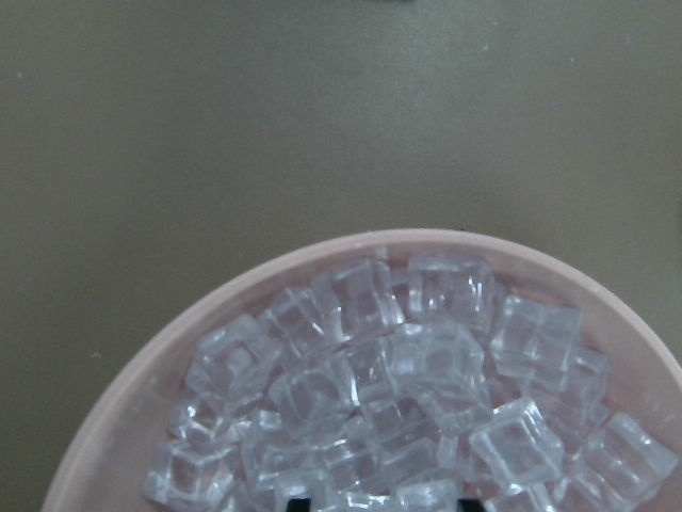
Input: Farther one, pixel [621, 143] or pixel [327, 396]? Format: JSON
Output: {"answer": "pixel [621, 143]"}
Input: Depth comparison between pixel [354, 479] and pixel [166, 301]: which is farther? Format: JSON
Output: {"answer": "pixel [166, 301]"}
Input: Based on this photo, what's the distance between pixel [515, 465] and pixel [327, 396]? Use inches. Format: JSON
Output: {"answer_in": 2.8}
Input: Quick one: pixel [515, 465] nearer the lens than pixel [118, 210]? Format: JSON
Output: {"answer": true}
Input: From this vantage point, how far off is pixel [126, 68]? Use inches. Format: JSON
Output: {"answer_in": 8.5}
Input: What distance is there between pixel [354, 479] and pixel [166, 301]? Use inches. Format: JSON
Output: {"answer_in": 4.3}
